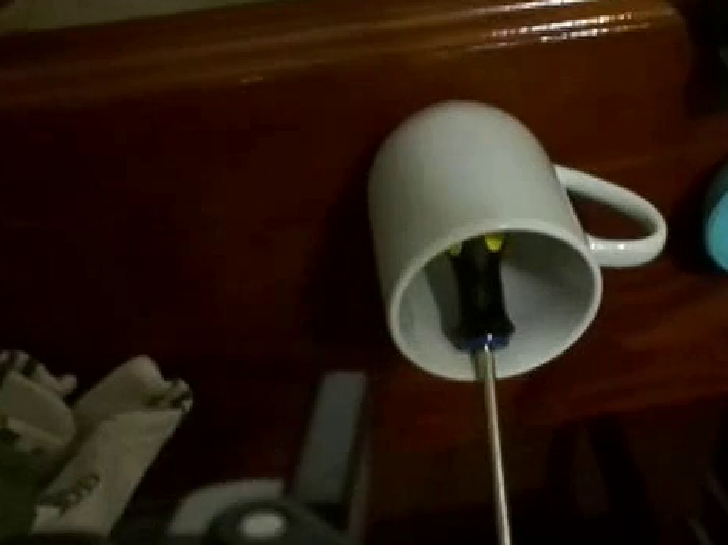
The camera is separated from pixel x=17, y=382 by 52.4 centimetres.
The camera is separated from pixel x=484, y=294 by 44.1 centimetres.
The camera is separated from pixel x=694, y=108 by 49.8 centimetres.
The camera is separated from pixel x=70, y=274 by 51.3 centimetres.
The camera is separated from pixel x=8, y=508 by 40.7 centimetres.
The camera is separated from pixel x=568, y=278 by 44.1 centimetres.
